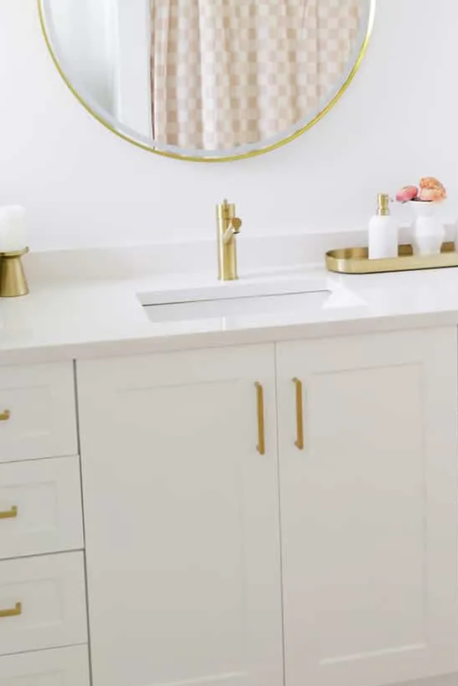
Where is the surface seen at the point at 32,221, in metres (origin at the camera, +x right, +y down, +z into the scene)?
(-0.48, -0.30, 2.66)

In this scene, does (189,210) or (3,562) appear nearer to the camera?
(3,562)

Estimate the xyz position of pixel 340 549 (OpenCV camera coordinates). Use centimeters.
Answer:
(23, 42, 237)

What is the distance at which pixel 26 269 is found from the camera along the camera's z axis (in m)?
2.66

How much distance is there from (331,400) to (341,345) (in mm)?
115

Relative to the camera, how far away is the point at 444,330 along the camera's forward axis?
2.31 m

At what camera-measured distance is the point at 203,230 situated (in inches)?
108

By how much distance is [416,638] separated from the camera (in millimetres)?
2448

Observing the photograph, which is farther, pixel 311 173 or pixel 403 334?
pixel 311 173

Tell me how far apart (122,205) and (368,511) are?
3.07 feet

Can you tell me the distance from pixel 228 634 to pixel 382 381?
594mm

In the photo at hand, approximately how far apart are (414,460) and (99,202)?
0.97 meters

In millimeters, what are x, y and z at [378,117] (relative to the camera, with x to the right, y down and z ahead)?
(386, -577, 2769)

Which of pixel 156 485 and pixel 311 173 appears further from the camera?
pixel 311 173

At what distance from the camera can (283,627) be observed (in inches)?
93.7

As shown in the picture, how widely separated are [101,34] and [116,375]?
0.87 m

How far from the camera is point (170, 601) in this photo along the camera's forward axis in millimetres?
2312

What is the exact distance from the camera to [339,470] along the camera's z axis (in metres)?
2.34

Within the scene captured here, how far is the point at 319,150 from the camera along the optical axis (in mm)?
2756

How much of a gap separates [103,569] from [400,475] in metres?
0.63

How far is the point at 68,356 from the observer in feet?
7.05
